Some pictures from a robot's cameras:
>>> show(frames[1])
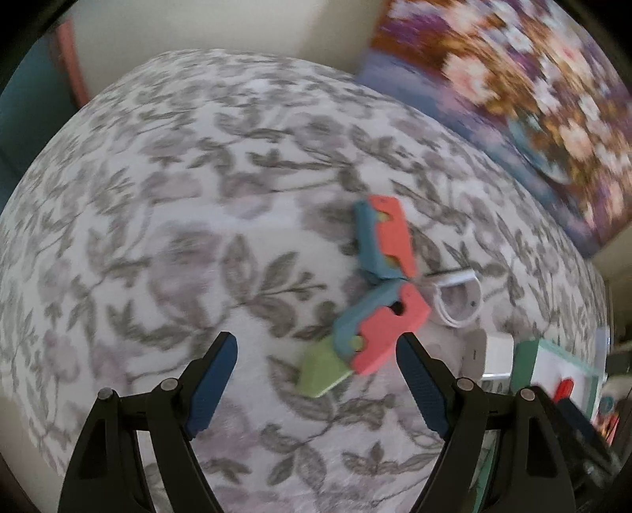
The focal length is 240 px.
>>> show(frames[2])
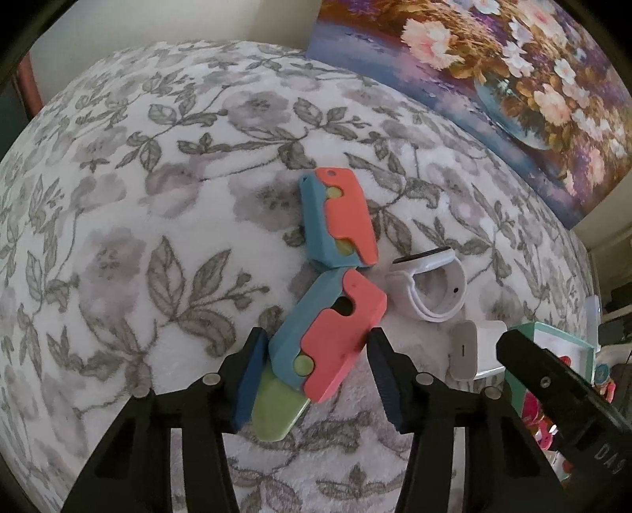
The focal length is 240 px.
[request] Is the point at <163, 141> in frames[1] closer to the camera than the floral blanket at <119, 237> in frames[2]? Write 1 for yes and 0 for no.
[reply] 0
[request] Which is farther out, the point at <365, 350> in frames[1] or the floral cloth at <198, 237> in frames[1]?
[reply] the floral cloth at <198, 237> in frames[1]
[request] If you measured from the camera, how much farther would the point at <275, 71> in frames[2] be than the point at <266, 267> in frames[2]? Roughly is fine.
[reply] 3 inches
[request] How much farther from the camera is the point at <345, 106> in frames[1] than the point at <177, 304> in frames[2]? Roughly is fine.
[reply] 5 inches
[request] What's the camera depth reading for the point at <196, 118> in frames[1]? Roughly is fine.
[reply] 9 inches
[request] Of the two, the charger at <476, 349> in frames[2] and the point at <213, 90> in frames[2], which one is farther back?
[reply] the point at <213, 90> in frames[2]
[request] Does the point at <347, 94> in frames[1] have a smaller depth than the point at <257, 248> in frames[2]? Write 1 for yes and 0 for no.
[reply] 0
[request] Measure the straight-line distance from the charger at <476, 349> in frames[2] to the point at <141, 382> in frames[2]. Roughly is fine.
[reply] 8 inches
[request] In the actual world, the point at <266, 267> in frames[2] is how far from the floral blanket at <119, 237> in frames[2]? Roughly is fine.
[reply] 4 inches
